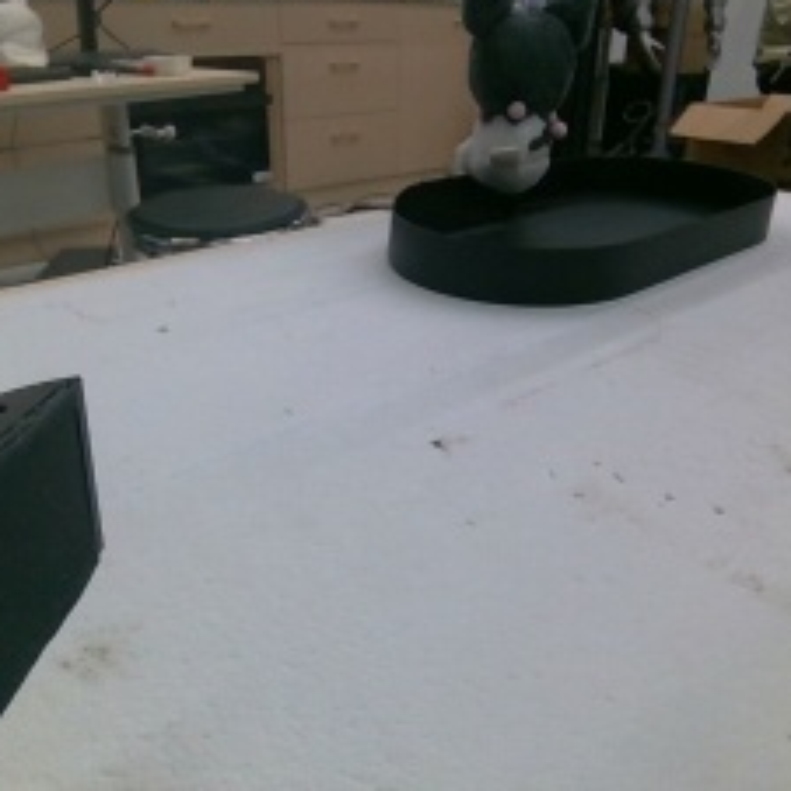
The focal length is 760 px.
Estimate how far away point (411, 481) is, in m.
0.239
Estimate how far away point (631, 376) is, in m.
0.309
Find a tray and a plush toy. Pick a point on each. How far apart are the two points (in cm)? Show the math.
Tray: at (523, 253), depth ≈ 36.8 cm
Plush toy: at (526, 36), depth ≈ 45.3 cm
Gap in the image plane ≈ 14.4 cm
Depth gap = 45.3 - 36.8 = 8.5 cm
Straight-line distance = √(gap in the image plane² + depth gap²) = √(14.4² + 8.5²) = 16.7 cm
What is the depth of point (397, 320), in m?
0.363
